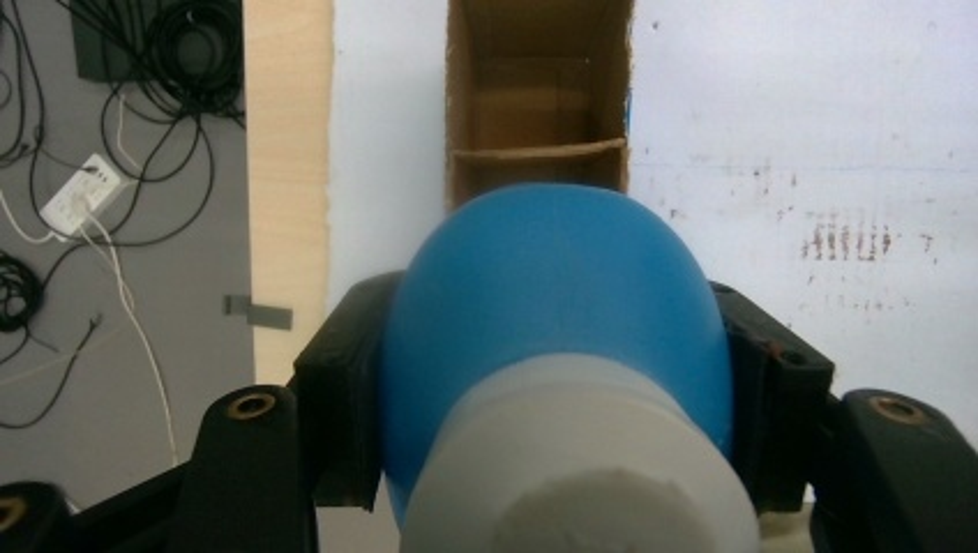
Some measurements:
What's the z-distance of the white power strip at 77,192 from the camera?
1.217 meters
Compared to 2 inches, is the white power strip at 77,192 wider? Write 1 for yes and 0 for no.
1
